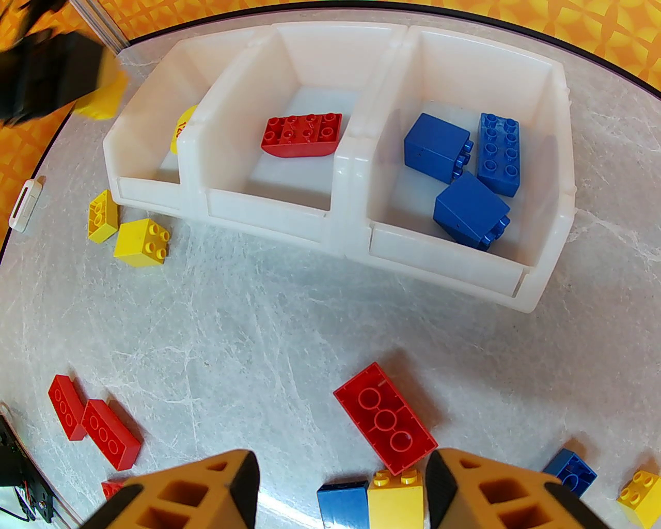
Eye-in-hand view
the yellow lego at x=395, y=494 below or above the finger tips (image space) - Below.
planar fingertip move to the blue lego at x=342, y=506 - 0.4 cm right, then 12.3 cm down.
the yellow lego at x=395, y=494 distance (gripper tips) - 10.9 cm.
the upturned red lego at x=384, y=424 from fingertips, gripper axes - 2.8 cm right, then 7.5 cm down, then 7.4 cm forward.
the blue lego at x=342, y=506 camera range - 18.4 cm.
